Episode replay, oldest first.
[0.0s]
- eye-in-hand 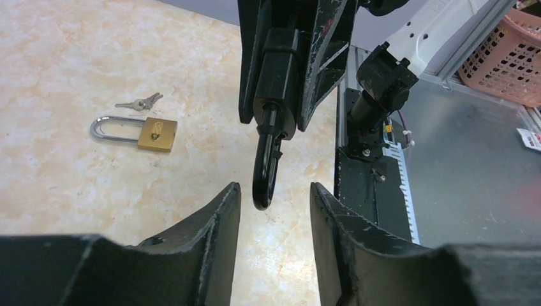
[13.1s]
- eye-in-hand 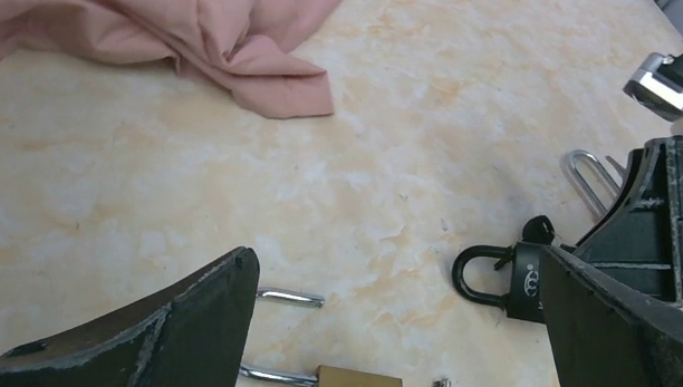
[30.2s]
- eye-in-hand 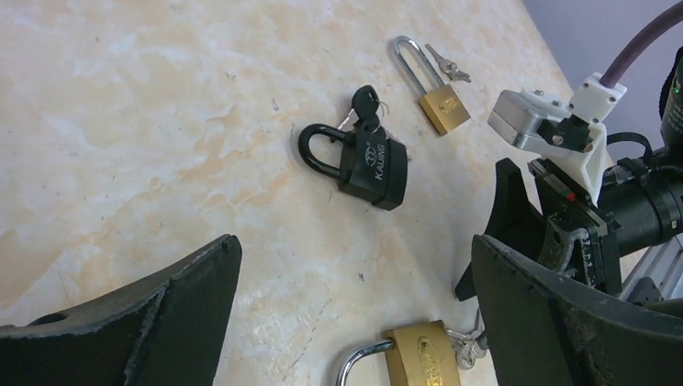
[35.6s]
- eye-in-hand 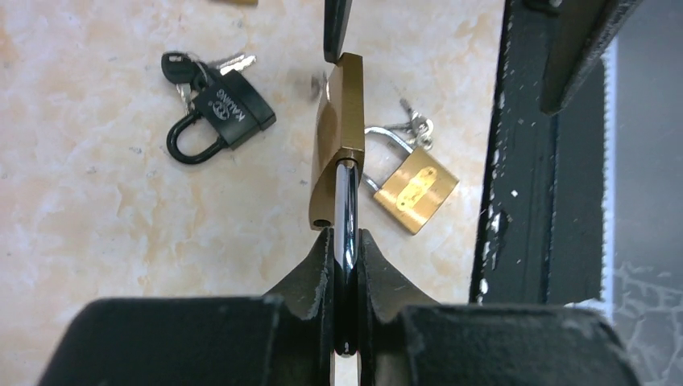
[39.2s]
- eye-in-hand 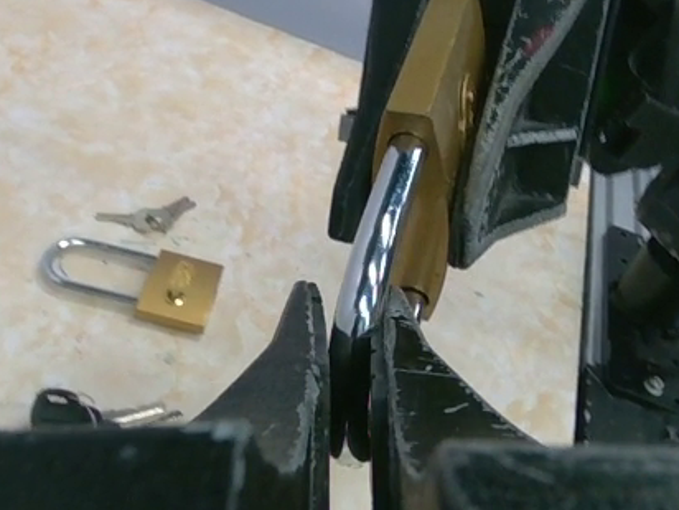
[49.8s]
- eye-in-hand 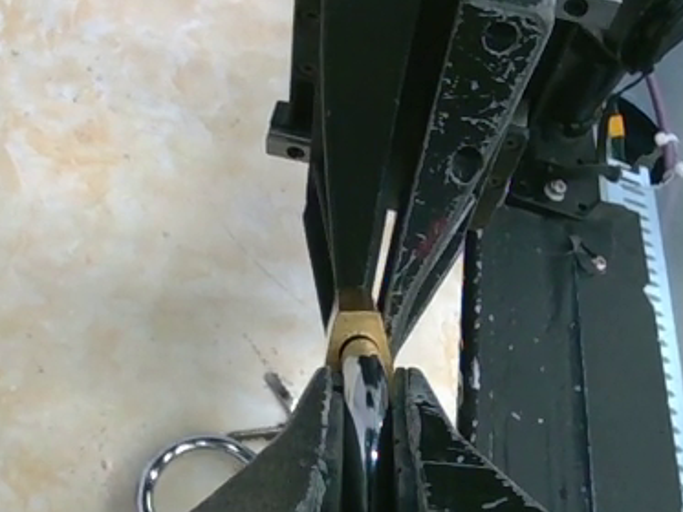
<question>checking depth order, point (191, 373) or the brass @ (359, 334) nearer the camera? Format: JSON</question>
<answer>{"value": "brass @ (359, 334)"}</answer>
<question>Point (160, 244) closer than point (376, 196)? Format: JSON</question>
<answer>{"value": false}</answer>
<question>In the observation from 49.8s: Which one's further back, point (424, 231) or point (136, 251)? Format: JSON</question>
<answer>{"value": "point (136, 251)"}</answer>
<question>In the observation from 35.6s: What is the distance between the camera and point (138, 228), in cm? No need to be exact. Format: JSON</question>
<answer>{"value_cm": 28}</answer>
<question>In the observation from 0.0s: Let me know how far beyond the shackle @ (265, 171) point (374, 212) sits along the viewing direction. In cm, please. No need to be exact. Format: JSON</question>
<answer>{"value_cm": 28}</answer>
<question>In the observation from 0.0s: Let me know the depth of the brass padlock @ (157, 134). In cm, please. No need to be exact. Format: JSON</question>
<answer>{"value_cm": 40}</answer>
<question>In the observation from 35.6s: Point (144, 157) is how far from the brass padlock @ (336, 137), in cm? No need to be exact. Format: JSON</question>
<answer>{"value_cm": 24}</answer>
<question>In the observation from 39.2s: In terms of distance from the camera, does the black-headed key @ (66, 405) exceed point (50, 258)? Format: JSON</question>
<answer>{"value": false}</answer>
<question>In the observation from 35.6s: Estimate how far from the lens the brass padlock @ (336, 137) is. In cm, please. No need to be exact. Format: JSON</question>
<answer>{"value_cm": 12}</answer>
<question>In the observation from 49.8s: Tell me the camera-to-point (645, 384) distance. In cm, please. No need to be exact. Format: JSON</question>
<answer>{"value_cm": 42}</answer>
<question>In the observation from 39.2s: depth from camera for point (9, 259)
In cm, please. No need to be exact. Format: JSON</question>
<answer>{"value_cm": 47}</answer>
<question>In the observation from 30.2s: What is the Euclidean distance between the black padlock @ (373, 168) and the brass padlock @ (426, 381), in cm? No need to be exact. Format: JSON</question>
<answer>{"value_cm": 15}</answer>
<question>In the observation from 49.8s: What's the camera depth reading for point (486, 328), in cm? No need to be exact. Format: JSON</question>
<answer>{"value_cm": 41}</answer>
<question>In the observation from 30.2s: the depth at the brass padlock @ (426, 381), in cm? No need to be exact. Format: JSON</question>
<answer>{"value_cm": 26}</answer>
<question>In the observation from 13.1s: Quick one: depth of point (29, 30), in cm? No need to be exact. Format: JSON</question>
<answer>{"value_cm": 32}</answer>
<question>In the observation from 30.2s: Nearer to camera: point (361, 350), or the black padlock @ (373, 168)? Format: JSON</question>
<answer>{"value": "point (361, 350)"}</answer>
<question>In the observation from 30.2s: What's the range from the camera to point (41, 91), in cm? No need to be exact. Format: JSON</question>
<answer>{"value_cm": 22}</answer>
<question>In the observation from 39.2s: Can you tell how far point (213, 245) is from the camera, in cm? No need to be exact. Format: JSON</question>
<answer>{"value_cm": 53}</answer>
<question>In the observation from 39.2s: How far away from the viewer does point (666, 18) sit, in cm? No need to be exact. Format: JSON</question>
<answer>{"value_cm": 29}</answer>
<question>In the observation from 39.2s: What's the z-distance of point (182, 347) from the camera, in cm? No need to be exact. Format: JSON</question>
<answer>{"value_cm": 46}</answer>
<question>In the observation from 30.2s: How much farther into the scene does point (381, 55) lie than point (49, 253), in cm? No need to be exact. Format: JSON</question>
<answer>{"value_cm": 21}</answer>
